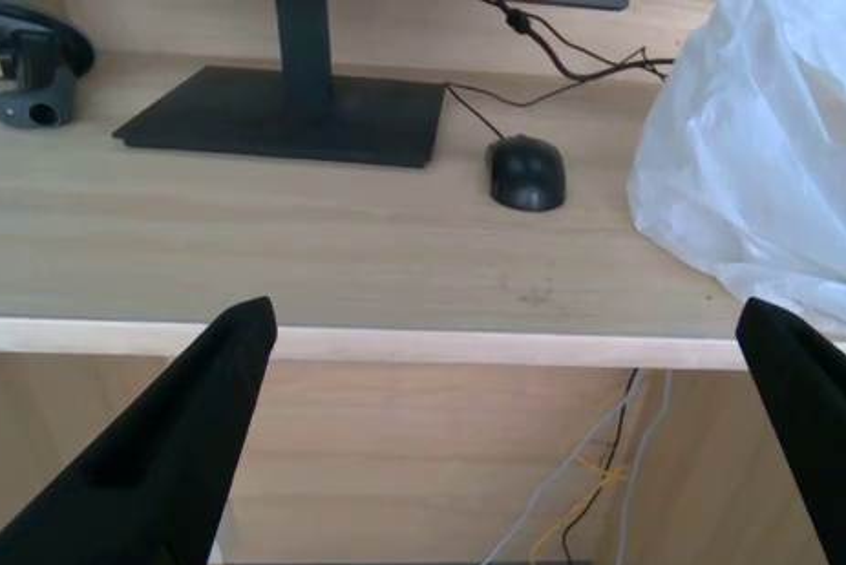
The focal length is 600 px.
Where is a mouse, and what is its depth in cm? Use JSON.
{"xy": [527, 165], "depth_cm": 40.3}
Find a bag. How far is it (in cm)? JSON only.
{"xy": [843, 181], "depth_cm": 29.4}
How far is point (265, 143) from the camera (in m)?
0.439
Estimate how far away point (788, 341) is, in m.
0.115
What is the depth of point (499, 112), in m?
0.571
